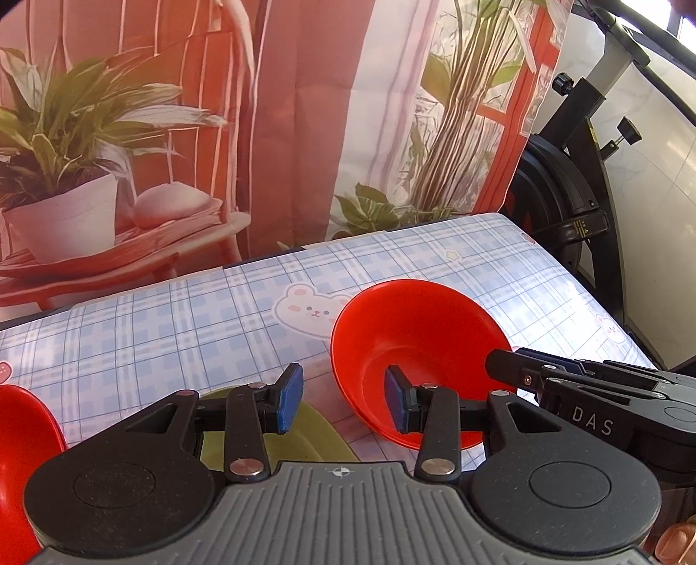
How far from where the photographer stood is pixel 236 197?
0.364m

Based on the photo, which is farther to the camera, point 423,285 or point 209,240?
point 209,240

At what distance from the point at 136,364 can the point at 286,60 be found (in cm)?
30.3

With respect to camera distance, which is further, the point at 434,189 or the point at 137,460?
the point at 434,189

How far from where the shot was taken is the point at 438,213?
1.783 feet

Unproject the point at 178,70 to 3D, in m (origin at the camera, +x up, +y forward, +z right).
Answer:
(0.201, 0.214, -0.147)

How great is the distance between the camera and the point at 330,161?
1.266ft

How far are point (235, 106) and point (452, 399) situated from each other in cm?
31.6

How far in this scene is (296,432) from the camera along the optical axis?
17.0cm

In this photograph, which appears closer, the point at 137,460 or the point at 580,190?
the point at 137,460

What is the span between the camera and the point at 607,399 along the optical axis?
0.300 feet

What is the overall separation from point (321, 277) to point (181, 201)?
189 mm

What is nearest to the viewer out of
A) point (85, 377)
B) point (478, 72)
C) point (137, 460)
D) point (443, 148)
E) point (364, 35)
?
point (137, 460)

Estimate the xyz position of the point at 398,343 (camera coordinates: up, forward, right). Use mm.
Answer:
(-35, 227, 41)

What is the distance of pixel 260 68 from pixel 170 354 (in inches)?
10.62

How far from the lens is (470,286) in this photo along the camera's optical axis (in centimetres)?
30.7

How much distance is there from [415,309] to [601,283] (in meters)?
0.596

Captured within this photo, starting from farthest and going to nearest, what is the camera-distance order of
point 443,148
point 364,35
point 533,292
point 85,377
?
point 443,148 > point 533,292 > point 364,35 > point 85,377

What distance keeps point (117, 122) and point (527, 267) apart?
1.536ft

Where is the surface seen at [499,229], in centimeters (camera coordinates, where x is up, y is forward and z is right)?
(8.7, 39.8, 21.3)

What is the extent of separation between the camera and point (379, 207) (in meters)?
0.481

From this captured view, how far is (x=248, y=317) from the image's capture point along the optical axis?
0.246m

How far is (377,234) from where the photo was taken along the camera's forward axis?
357 millimetres
